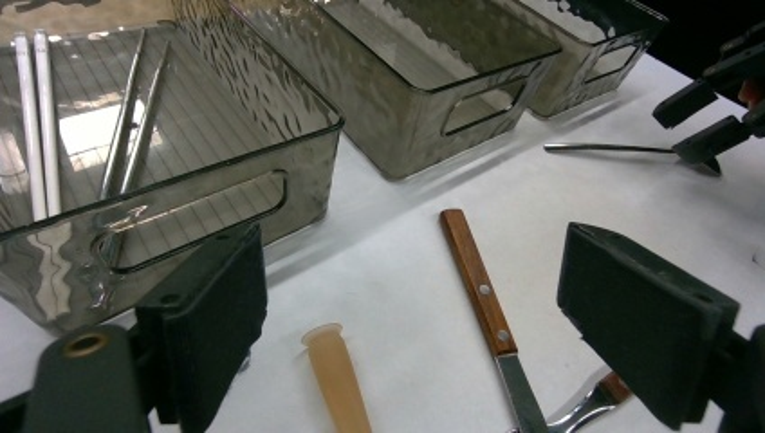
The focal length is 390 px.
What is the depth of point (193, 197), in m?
0.163
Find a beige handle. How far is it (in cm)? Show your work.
Pixel: (327, 350)
Edge pixels: (319, 386), (354, 376)
Apparent span = √((354 − 319)² + (386 − 376)²) = 36 px
Actual span ≈ 1.6 cm
Depth = focal length × actual span / apparent span = 390 × 1.6 / 36 = 17.3 cm
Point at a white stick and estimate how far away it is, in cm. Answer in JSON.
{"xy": [20, 40], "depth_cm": 29.2}
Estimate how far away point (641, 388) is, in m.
0.075
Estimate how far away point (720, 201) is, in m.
0.341
